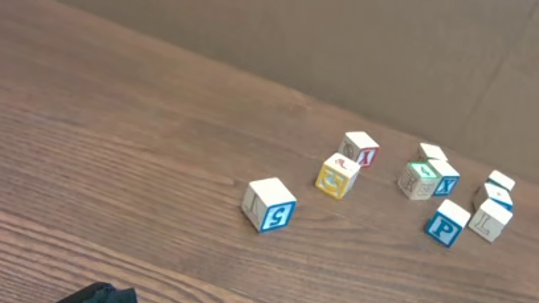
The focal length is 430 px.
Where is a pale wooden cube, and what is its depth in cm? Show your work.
Pixel: (269, 203)
Edge pixels: (251, 182), (285, 226)
Size in the image = √((285 − 251)² + (226 − 182)²) = 56 px
Actual size ≈ 4.7 cm
Distance from the camera = focal length × actual size / size in the image = 430 × 4.7 / 56 = 36.1 cm
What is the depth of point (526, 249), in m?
0.475
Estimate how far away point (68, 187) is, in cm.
32.0
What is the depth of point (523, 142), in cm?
62.8
